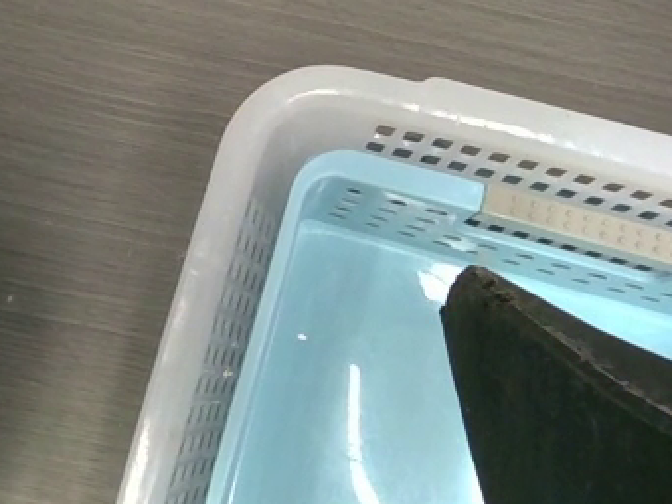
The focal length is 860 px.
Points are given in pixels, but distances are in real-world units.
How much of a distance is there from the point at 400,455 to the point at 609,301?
11.2 centimetres

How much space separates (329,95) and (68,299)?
19.3cm

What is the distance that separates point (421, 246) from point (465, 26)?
164 mm

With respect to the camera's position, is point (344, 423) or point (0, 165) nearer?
point (344, 423)

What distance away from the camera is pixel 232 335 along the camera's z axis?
0.301 metres

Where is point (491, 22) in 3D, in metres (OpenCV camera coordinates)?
(0.085, -0.128, 0.483)

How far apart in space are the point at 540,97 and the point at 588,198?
0.604 ft

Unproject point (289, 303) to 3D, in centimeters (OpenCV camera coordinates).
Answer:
(-2.1, 2.2, 37.3)

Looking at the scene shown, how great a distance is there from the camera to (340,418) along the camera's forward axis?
1.235 feet

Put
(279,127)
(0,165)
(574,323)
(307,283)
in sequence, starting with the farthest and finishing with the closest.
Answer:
(0,165) → (307,283) → (279,127) → (574,323)

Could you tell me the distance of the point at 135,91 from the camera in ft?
1.420

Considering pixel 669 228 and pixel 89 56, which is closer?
pixel 669 228

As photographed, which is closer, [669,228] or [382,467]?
[669,228]

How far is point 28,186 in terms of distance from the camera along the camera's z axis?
0.413 metres

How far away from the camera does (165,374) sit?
275 mm

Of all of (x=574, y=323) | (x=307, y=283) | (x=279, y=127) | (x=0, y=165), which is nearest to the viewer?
(x=574, y=323)

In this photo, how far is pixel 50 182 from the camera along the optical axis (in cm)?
41.6

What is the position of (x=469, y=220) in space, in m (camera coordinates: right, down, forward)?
(0.047, -0.012, 0.320)

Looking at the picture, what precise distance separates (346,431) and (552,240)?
0.396ft

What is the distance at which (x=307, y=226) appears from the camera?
37.7 centimetres

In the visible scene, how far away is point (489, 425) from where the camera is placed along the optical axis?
13.5 centimetres

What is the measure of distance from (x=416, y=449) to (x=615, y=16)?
0.908 feet

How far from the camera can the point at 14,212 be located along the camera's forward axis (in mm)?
410
